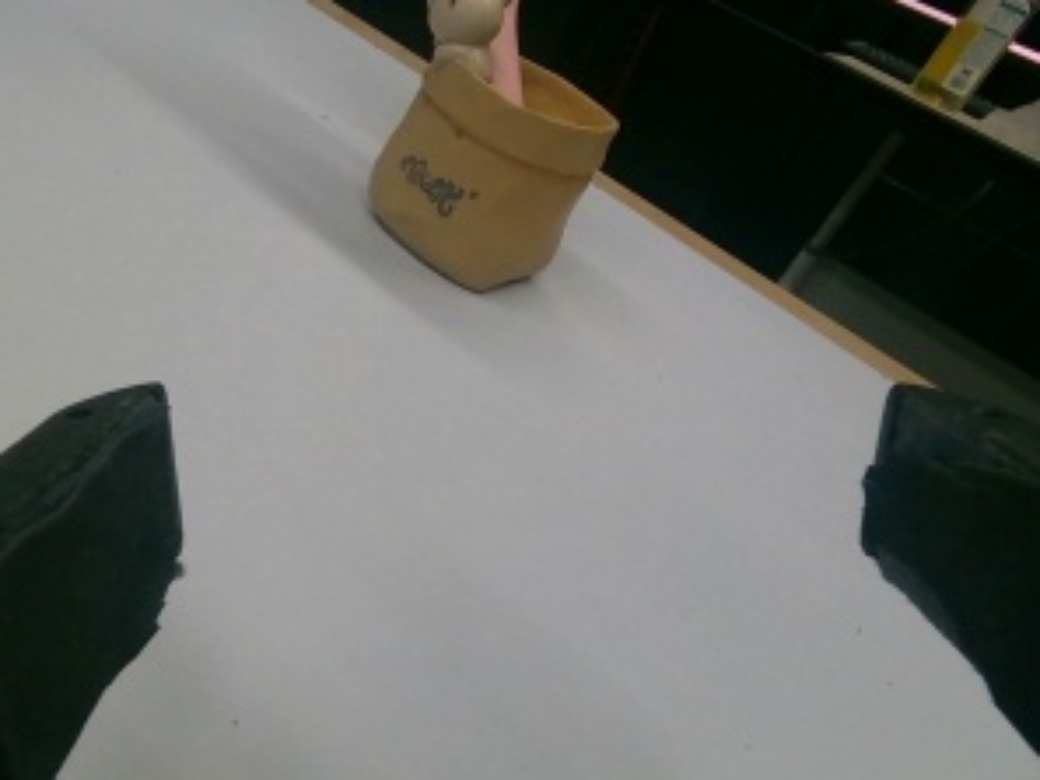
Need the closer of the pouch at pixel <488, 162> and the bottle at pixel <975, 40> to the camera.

The pouch.

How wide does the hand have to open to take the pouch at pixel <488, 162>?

7.6 cm wide.

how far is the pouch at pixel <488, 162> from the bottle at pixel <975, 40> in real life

My estimate is 117.6 cm.

